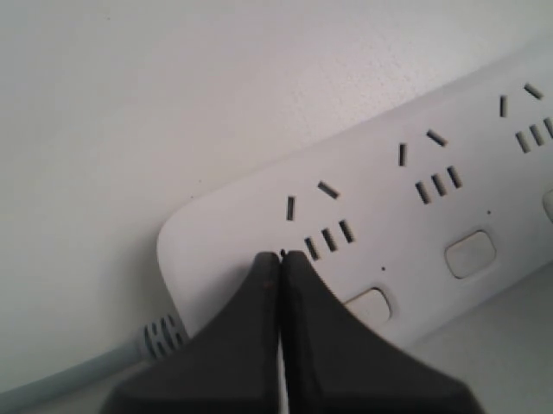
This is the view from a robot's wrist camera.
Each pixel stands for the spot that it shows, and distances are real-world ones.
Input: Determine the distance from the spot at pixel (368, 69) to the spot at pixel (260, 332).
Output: 129 mm
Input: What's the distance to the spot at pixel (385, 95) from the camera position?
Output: 172 mm
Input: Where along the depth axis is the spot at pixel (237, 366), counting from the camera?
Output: 62 mm
